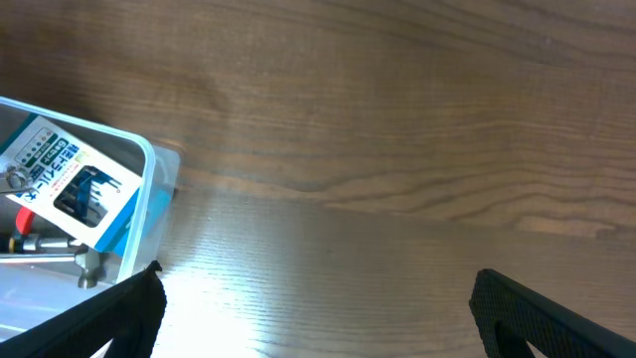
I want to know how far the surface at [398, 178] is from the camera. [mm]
Its depth is about 359 mm.

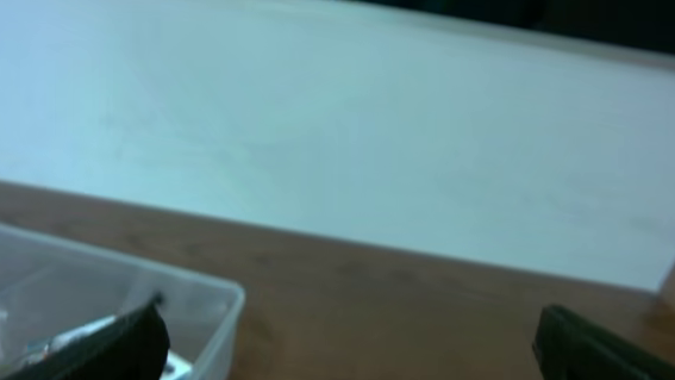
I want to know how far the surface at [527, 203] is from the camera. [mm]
Its depth is about 619 mm.

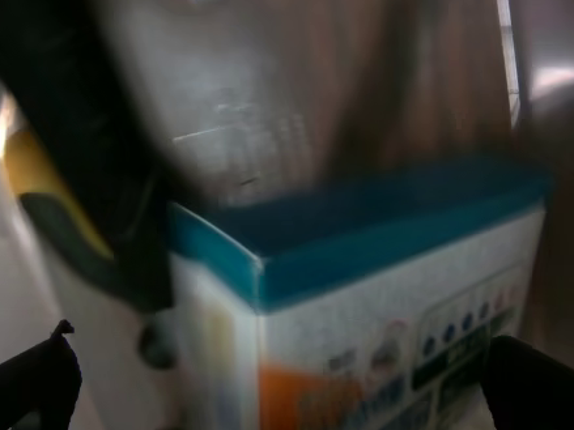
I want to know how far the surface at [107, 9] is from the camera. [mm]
Its depth is about 124 mm.

